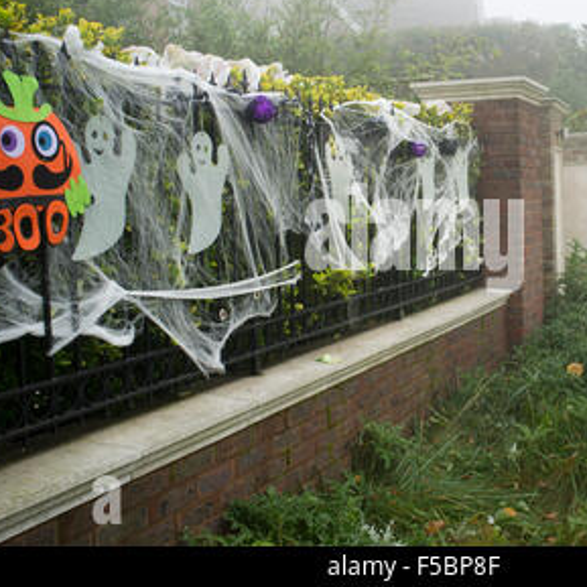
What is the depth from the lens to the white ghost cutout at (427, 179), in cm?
589.1
